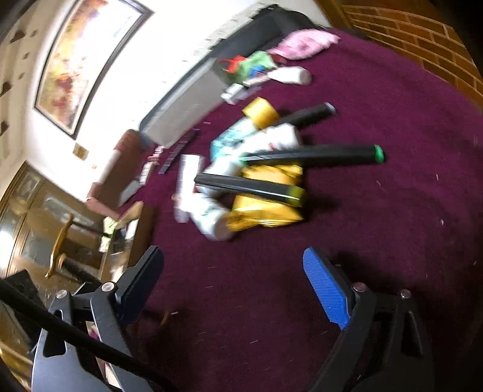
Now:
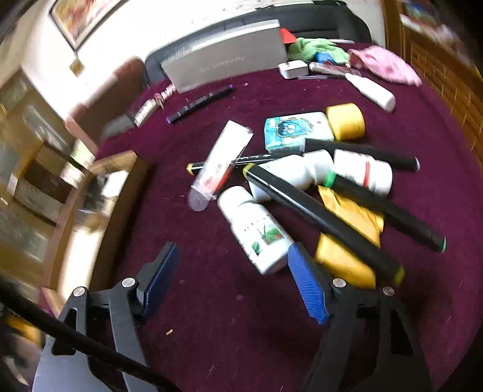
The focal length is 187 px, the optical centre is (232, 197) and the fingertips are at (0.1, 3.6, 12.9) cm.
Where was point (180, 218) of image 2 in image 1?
[173, 233]
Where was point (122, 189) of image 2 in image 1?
[136, 228]
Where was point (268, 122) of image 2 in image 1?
[212, 143]
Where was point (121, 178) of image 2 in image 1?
[135, 222]
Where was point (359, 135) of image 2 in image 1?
[273, 117]
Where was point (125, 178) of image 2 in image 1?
[137, 220]
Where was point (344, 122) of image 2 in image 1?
[256, 114]
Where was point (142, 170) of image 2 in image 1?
[149, 213]
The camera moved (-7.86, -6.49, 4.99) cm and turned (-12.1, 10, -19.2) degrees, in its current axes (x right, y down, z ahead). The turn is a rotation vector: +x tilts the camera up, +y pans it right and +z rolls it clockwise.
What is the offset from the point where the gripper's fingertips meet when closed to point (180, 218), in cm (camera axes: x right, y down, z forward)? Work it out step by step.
Same point in image 1: (173, 233)
Lens distortion: small
Without the rotation = (173, 233) rotated by (12.1, -10, 19.2) degrees = (133, 166)
Shift in y = 166 - 218 = -52 px
Pixels from centre = 166 - 197 = -31 px
Depth = (focal length · move down - pixels from centre · move ahead) / shift = (187 · (-6.49) - (-31) · 4.99) / (-52) = (-1213.63 - (-154.69)) / (-52) = -1058.94 / (-52) = 20.4 cm
Right of the camera ≈ -5.9 cm
Down from the camera ≈ 2.4 cm
Offset = (right, down, depth) - fingertips = (-5.9, 2.4, 20.4) - (0.1, 3.6, 12.9) = (-6.0, -1.2, 7.5) cm
Between the fingers? no
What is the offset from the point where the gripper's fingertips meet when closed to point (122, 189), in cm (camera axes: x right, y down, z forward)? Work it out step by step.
Same point in image 1: (136, 228)
Lens distortion: large, but it mostly cancels out here
Without the rotation = (136, 228) rotated by (12.1, -10, 19.2) degrees = (91, 147)
Shift in y = 147 - 189 = -42 px
Pixels from centre = 147 - 197 = -50 px
Depth = (focal length · move down - pixels from centre · move ahead) / shift = (187 · (-6.49) - (-50) · 4.99) / (-42) = (-1213.63 - (-249.5)) / (-42) = -964.13 / (-42) = 23.0 cm
Right of the camera ≈ -15.5 cm
Down from the camera ≈ -1.2 cm
Offset = (right, down, depth) - fingertips = (-15.5, -1.2, 23.0) - (0.1, 3.6, 12.9) = (-15.6, -4.8, 10.1) cm
Between the fingers? no
